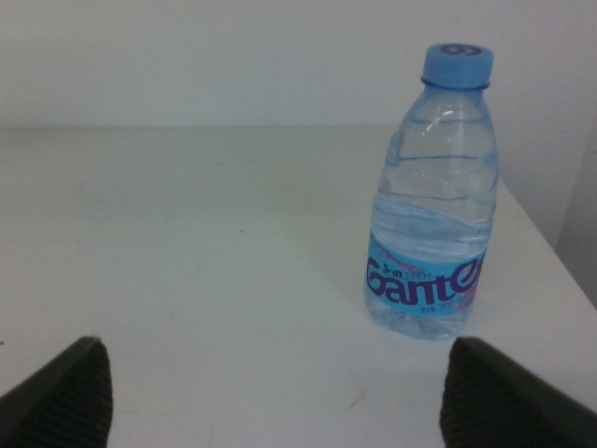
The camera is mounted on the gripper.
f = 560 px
the blue label left or right of hand = right
the bottle at pixel (439,174) horizontal side vs hand = right
Euclidean distance to the blue cap from fingertips (meters) = 0.197
remaining stroke from fingertips to the bottle at pixel (439,174) (meters) = 0.177
depth at the blue label (meters) = 0.313
